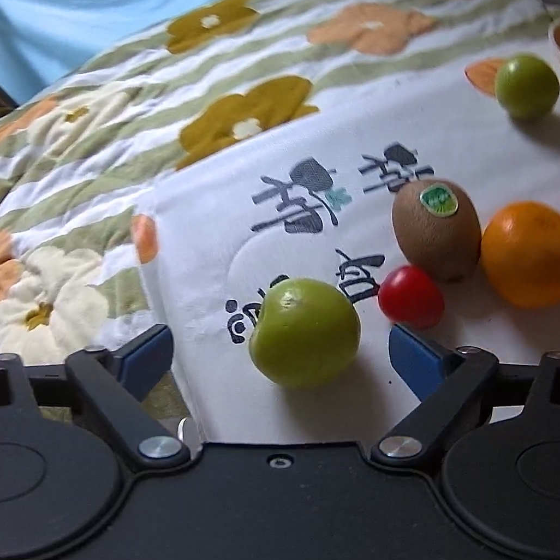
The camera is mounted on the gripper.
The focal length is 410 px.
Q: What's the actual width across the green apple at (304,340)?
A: 4.8 centimetres
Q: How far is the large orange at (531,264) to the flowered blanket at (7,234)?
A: 84.4 centimetres
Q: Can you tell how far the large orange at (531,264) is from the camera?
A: 16.7 centimetres
